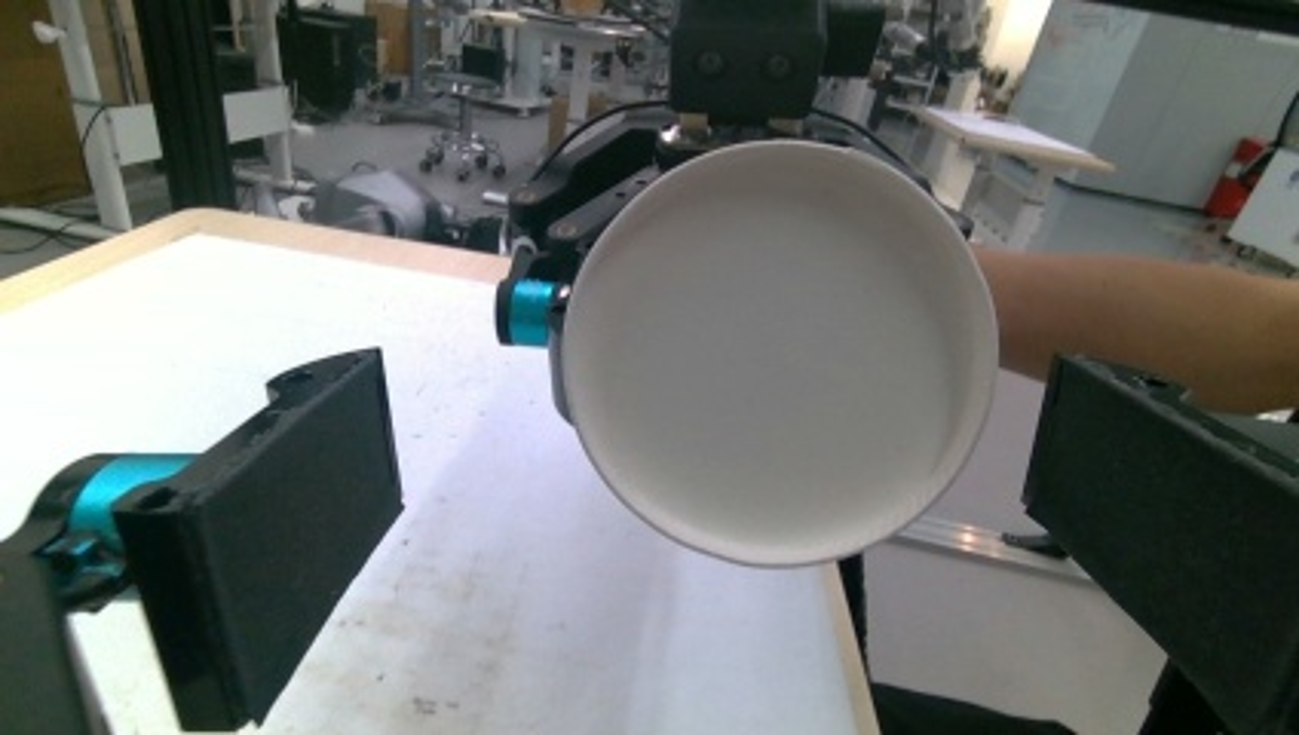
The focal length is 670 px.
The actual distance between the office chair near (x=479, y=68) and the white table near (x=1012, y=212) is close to 118.4 inches.
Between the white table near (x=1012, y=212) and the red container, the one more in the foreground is the white table.
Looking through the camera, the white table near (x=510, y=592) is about 11.4 inches away.
